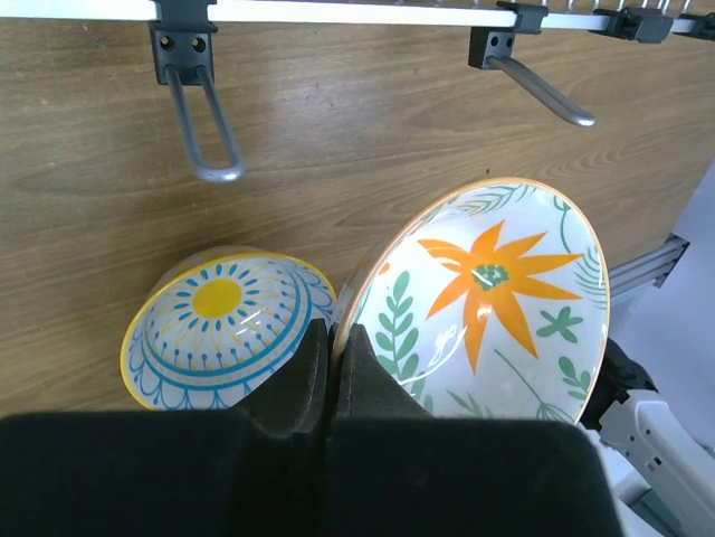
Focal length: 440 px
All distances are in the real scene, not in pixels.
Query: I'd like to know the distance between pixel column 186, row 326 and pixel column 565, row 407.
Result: The distance is about 0.21 metres.
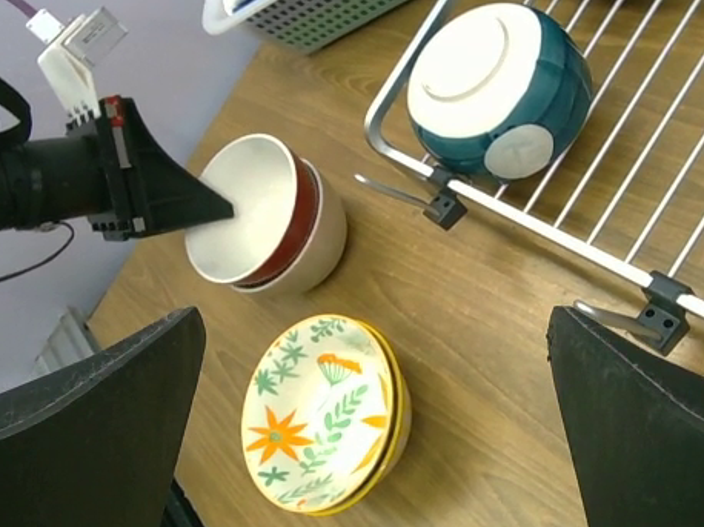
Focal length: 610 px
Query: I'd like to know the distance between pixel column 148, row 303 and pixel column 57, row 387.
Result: The distance is about 0.60 metres.
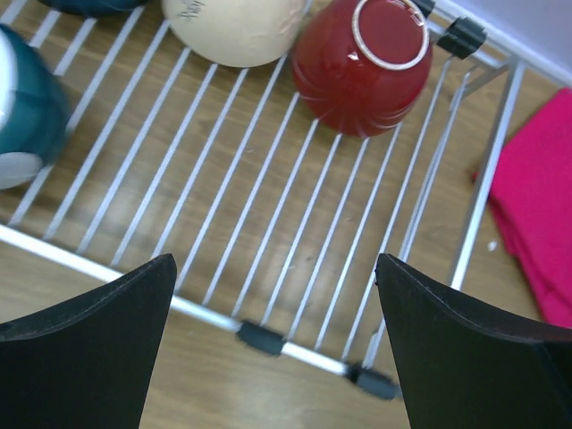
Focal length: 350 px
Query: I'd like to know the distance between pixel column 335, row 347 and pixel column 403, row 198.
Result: The distance is about 0.16 metres.
